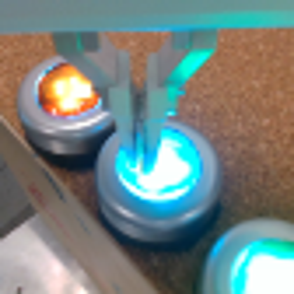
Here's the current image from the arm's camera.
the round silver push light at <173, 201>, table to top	4.5 cm
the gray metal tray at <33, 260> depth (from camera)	66.4 cm
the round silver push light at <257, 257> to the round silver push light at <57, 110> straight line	13.4 cm
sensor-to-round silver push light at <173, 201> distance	18.1 cm
